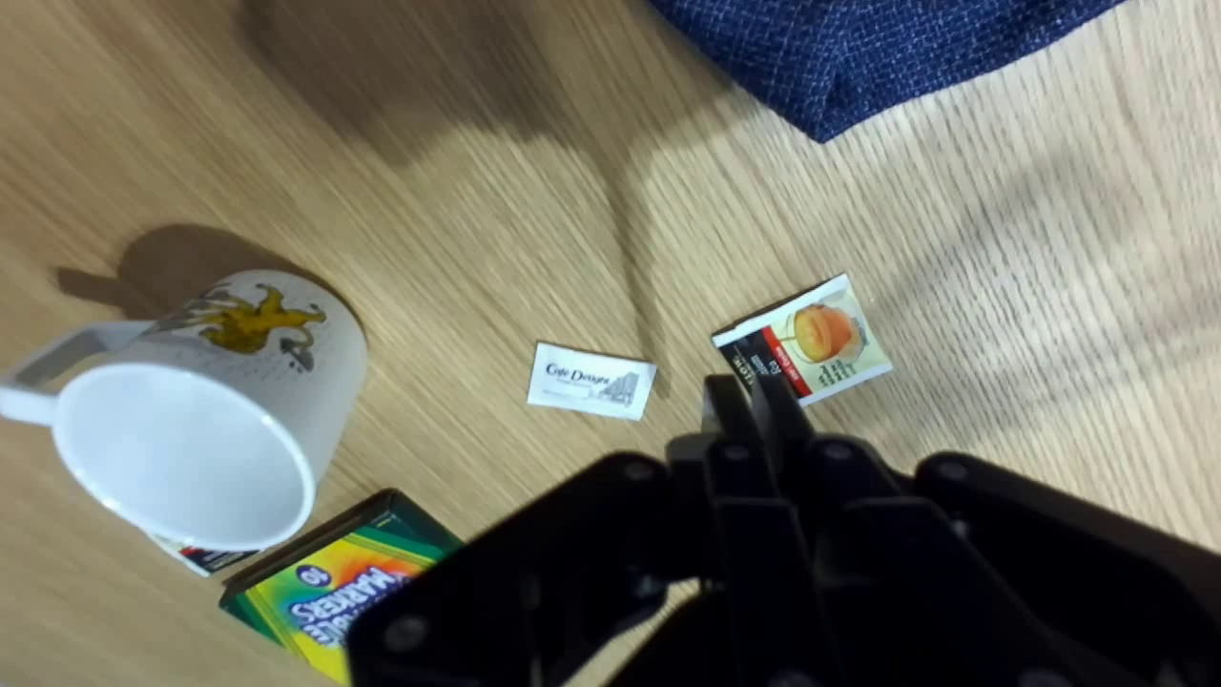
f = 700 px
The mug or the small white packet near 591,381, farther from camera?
small white packet

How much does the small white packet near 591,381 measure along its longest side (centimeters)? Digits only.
5.8

